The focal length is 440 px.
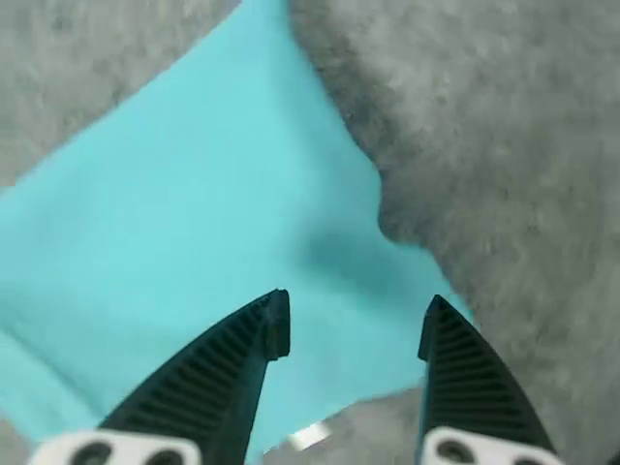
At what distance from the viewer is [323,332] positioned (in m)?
0.185

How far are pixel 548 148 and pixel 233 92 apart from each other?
0.408 ft

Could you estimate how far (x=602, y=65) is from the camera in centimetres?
16.8

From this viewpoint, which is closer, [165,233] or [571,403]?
[165,233]

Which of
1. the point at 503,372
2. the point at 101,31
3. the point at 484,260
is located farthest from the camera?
the point at 484,260

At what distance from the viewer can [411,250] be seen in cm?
17.9

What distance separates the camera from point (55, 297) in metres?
0.176

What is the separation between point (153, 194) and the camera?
170 mm

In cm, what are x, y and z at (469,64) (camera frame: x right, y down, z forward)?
(5.7, -6.4, 16.6)

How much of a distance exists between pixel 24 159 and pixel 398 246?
0.148 metres

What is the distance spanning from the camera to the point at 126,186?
0.554ft

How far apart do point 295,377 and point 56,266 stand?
107 mm

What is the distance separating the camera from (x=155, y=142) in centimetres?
16.6

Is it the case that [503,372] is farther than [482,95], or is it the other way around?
[482,95]

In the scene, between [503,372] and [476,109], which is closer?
[503,372]

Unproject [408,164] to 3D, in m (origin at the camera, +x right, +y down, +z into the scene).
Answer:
(0.035, -0.027, 0.172)

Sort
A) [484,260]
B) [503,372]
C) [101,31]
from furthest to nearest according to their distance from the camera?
[484,260] > [101,31] > [503,372]

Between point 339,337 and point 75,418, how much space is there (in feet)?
0.389

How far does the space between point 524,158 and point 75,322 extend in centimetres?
19.2

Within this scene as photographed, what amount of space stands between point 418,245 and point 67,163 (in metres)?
0.140

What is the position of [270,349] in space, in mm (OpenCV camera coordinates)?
(-13, 31, 118)

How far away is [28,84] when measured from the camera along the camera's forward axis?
160 millimetres

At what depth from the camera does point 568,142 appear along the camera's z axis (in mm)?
173
